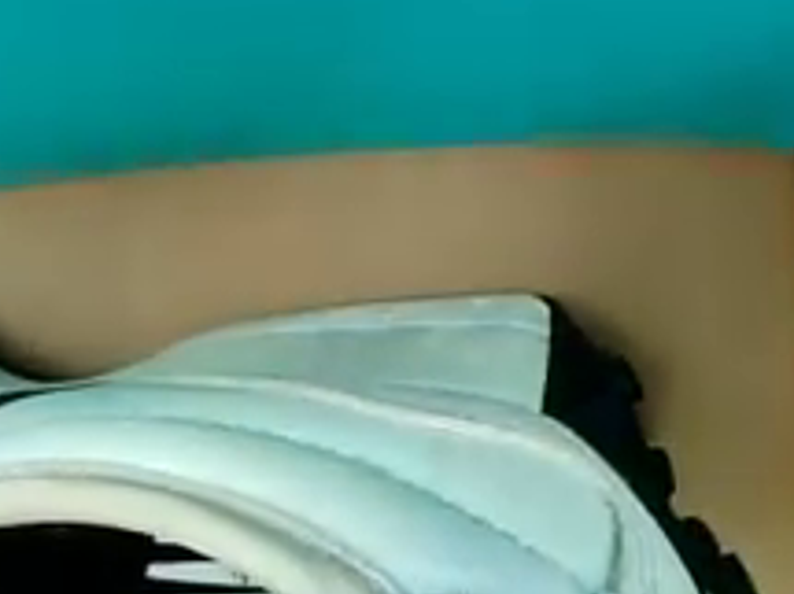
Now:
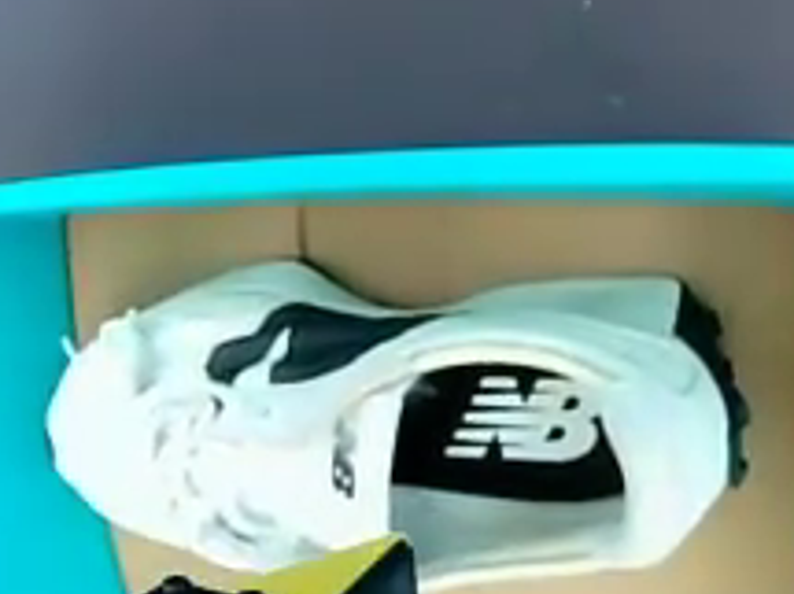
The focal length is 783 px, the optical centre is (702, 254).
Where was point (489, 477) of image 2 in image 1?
out of view
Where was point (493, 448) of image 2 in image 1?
out of view
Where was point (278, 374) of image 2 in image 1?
out of view
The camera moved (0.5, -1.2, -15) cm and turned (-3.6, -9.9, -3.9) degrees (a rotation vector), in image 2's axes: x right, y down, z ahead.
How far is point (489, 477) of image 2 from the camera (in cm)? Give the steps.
Same point in image 1: out of view, so can't triangulate
Depth by eye: about 26.2 cm
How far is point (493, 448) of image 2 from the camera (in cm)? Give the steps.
Same point in image 1: out of view, so can't triangulate
Depth by eye: about 26.3 cm
